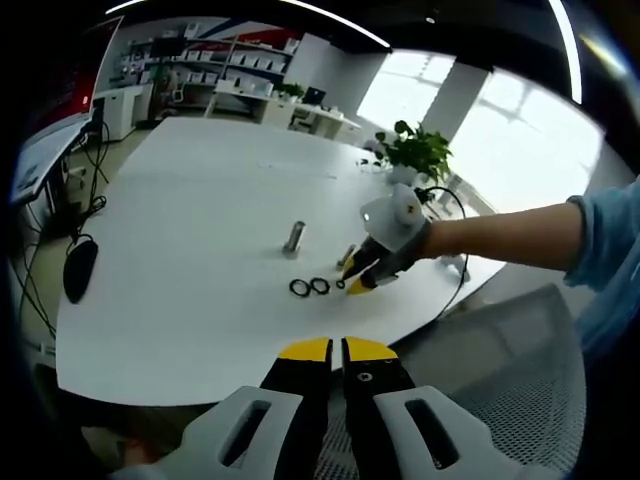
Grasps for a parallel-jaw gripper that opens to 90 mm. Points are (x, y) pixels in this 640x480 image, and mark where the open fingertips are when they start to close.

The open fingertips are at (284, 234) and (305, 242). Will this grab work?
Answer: Yes

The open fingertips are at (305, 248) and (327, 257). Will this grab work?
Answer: No

